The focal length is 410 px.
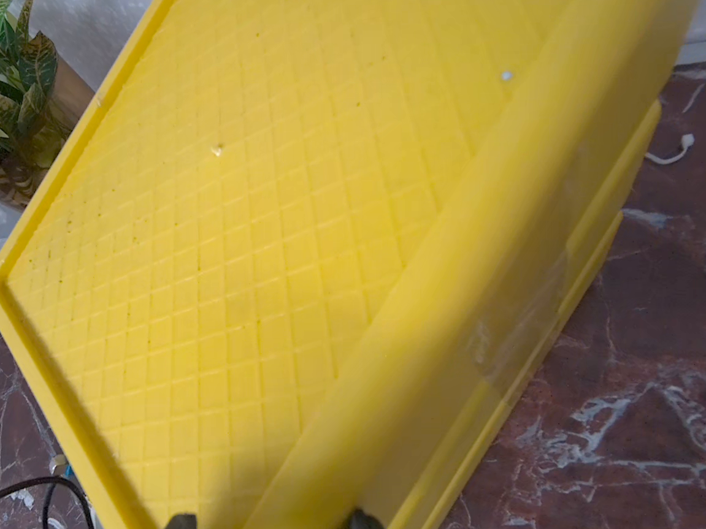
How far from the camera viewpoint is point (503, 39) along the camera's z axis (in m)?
0.11

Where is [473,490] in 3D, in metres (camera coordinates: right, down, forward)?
(0.074, 0.135, 0.274)

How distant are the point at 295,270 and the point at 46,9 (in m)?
0.57

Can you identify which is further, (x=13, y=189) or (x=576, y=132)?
(x=13, y=189)

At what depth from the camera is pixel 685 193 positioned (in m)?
0.31

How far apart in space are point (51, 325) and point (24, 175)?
1.038 ft

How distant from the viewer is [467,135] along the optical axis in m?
0.11

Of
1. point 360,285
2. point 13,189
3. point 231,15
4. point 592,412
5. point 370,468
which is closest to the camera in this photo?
point 370,468

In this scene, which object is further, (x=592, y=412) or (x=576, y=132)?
(x=592, y=412)

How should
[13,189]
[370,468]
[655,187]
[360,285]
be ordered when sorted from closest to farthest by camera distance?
[370,468]
[360,285]
[655,187]
[13,189]

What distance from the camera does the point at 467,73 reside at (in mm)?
113

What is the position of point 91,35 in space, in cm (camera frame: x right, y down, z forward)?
(-32.4, -26.5, 47.9)

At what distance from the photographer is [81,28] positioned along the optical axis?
0.47 metres

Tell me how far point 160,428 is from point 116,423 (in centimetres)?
1.9

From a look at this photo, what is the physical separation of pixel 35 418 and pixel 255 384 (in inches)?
19.39

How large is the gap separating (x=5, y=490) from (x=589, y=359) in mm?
583

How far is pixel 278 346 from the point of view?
0.11m

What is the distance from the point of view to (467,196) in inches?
3.51

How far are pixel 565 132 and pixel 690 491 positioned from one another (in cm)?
24.4

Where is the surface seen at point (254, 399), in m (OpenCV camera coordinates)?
(-0.026, 0.034, 0.105)

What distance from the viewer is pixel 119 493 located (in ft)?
0.34

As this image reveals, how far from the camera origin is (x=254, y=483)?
0.312 ft

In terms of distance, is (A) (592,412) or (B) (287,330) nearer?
(B) (287,330)
